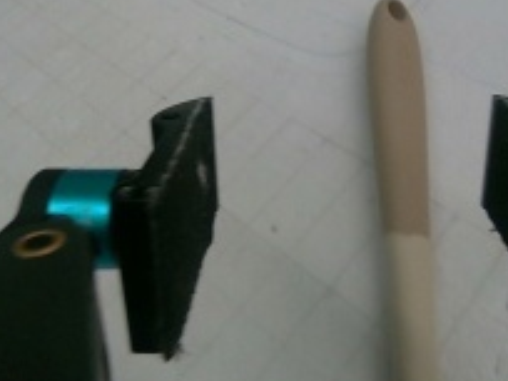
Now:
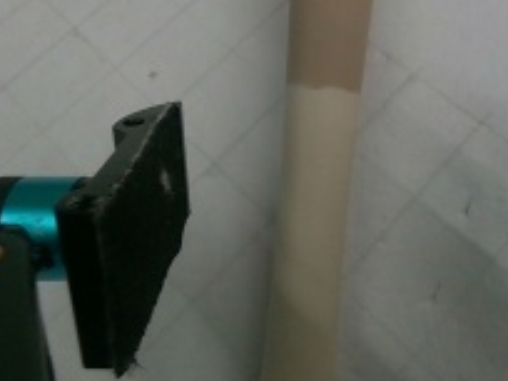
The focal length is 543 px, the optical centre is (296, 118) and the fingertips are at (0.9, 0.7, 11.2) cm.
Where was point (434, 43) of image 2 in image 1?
[466, 193]
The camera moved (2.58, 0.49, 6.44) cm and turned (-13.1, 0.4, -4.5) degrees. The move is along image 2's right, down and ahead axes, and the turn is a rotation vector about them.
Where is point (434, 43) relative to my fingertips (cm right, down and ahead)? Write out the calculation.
Match in image 1: (466, 193)
Lens distortion: small
Corrected for the turn = (466, 193) rotated by (13.1, -0.4, 4.5) degrees = (459, 81)
Disparity in y = 81 - 43 = 38 px
Pixels from centre = 81 - 118 = -37 px
Depth = (focal length * move down - pixels from centre * move ahead) / disparity = (543 * 0.49 - (-37) * 6.44) / 38 = (266.07 - (-238.28)) / 38 = 504.35 / 38 = 13.3 cm
Right of the camera = (x - centre x) * depth / focal length = (434 - 296) * 13.3 / 543 = 3.4 cm
Down from the camera = (y - centre y) * depth / focal length = (43 - 118) * 13.3 / 543 = -1.8 cm
From the fingertips = (right, down, depth) - fingertips = (3.4, -1.8, 13.3) - (0.9, 0.7, 11.2) = (2.5, -2.5, 2.1) cm
Between the fingers? no
